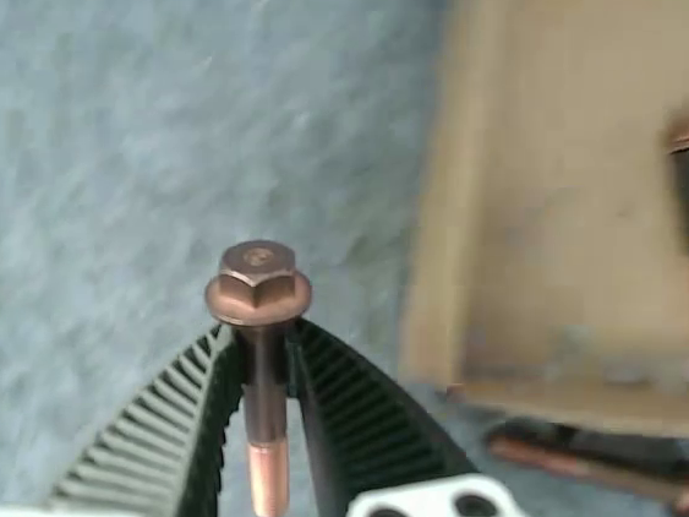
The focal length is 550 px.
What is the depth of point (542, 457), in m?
0.17
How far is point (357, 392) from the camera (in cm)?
9.6
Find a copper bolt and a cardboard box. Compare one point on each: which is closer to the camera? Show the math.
Copper bolt: pixel (258, 290), depth: about 10.5 cm
Cardboard box: pixel (552, 305), depth: about 17.8 cm
Depths: 10.5 < 17.8
Closer to the camera: copper bolt
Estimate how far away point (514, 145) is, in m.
0.18
